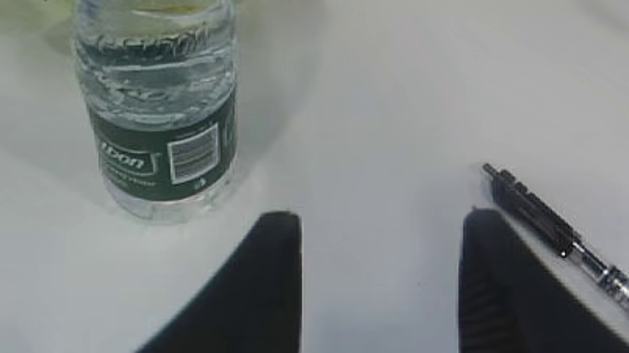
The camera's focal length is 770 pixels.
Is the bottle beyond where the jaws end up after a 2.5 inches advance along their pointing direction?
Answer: Yes.
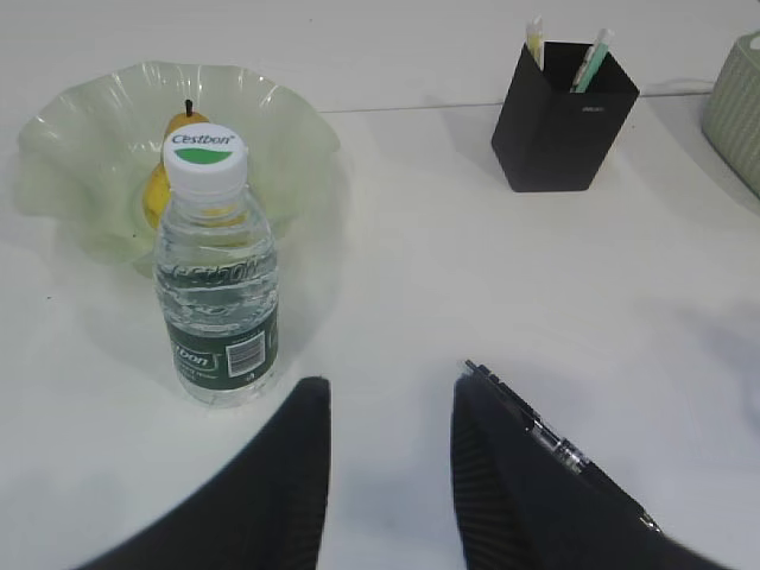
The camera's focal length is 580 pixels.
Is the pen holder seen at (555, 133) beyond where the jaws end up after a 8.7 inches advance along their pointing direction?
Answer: Yes.
